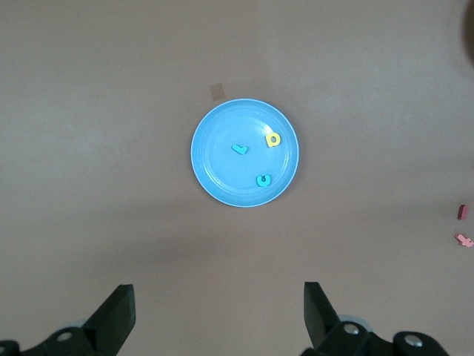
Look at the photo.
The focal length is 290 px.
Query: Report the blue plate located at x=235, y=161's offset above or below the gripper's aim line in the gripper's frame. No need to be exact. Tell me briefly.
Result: Around 7 cm up, I think.
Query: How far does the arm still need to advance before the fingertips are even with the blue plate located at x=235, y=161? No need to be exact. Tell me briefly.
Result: 39 cm.
